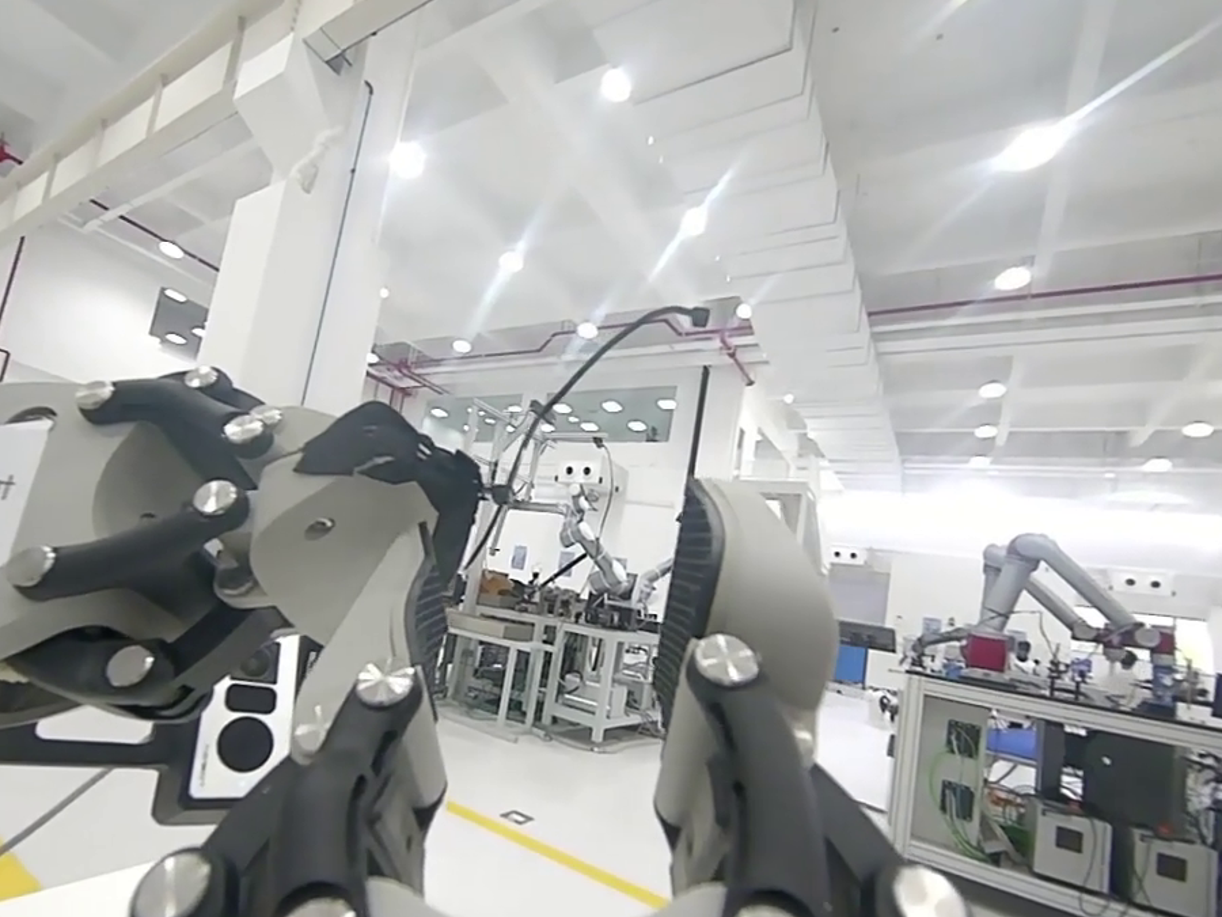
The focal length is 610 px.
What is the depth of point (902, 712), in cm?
295.4
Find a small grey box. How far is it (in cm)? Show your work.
Position in the image: (1073, 847)
Opposite edges: (1067, 883), (1078, 814)
Apparent size = sqrt((1078 - 1067)^2 + (883 - 814)^2) = 70 px
Actual size ≈ 27.6 cm
Distance from the camera = focal length * actual size / apparent size = 610 * 27.6 / 70 = 240.5 cm
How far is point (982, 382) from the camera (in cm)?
569.9
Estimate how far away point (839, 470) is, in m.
6.82
